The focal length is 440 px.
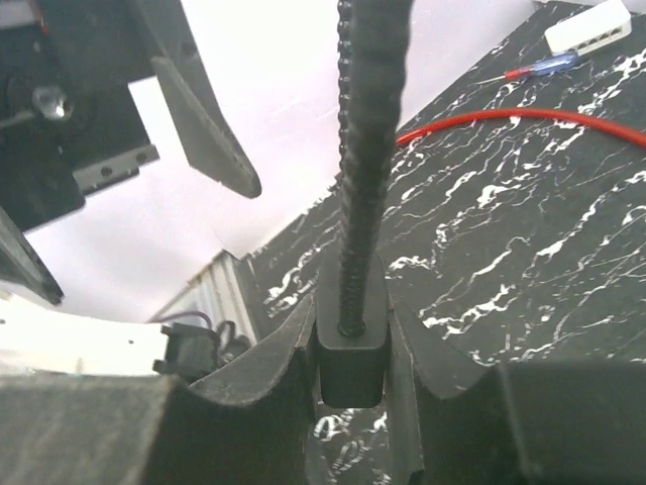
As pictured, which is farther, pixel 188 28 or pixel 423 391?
pixel 188 28

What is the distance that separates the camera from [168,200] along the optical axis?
766 millimetres

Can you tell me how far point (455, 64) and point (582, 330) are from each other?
563 millimetres

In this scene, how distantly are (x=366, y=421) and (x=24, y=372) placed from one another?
14.01 inches

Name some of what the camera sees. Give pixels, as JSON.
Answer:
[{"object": "black cable lock", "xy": [352, 369]}]

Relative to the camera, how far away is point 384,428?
466 mm

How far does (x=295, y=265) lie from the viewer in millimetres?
718

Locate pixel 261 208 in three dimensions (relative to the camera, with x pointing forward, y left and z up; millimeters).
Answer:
(836, 113, 63)

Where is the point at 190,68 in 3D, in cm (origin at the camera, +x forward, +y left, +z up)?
(22.1, 6.5, 8.6)

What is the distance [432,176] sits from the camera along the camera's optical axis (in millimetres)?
648

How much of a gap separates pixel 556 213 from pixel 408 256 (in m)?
0.192

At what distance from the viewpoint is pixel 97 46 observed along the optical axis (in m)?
0.220

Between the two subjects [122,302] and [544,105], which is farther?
[122,302]

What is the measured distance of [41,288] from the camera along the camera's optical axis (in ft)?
0.553

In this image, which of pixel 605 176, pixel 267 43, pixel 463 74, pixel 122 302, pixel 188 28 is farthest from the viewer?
pixel 122 302

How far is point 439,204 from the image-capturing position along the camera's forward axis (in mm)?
607

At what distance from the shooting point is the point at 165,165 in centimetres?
73.1

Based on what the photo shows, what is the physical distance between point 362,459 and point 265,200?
0.504 metres
